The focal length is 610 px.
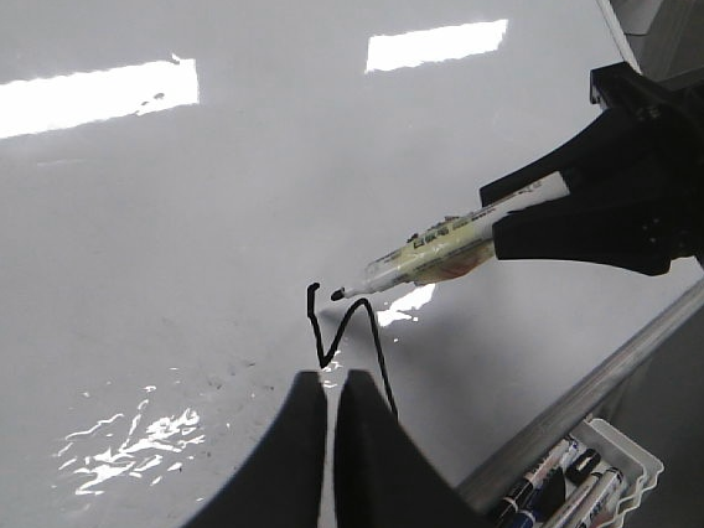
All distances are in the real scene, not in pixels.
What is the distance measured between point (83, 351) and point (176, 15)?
0.173 meters

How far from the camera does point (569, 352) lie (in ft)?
1.426

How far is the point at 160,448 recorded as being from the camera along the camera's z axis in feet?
0.836

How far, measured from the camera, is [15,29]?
0.256m

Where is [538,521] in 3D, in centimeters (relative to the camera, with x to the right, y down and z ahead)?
(15.4, 21.3, 52.5)

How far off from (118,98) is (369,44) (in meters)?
0.174

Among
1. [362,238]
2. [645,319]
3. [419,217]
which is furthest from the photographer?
[645,319]

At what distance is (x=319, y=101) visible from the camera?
35.1cm

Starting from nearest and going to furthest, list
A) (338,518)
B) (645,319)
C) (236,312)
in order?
(338,518) < (236,312) < (645,319)

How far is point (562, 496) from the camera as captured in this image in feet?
1.813

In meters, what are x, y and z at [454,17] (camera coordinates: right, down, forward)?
(0.075, -0.180, 0.446)

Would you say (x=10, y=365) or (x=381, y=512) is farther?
(x=10, y=365)

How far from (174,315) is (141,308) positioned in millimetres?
15

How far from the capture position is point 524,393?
1.303 feet

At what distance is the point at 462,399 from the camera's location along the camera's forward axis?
0.364 metres

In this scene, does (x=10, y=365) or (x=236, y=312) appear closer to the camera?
(x=10, y=365)

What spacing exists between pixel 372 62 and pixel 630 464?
44.6 cm

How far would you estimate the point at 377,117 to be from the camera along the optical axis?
0.376m

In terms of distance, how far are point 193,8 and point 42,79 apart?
0.092 m

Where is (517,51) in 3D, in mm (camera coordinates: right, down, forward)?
(131, -168, 484)

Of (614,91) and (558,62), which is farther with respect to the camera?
(558,62)

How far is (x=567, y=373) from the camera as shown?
1.401ft

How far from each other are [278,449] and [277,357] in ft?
0.709
